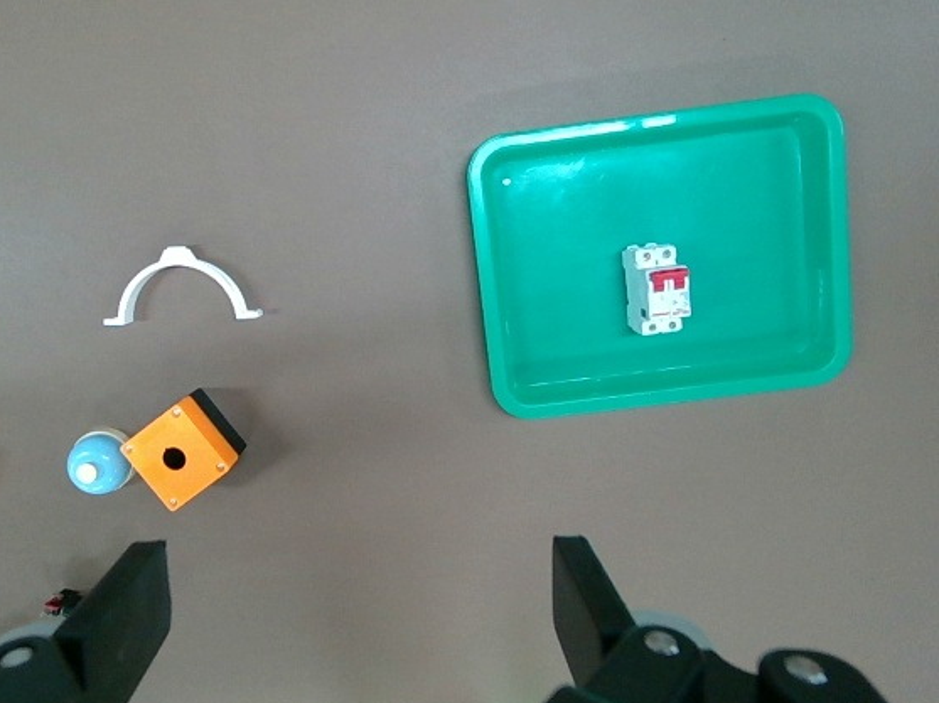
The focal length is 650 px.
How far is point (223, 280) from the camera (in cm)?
61.9
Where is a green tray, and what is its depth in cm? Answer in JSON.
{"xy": [739, 182], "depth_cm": 60.4}
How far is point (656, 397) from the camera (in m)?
0.608
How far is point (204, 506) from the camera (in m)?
0.668
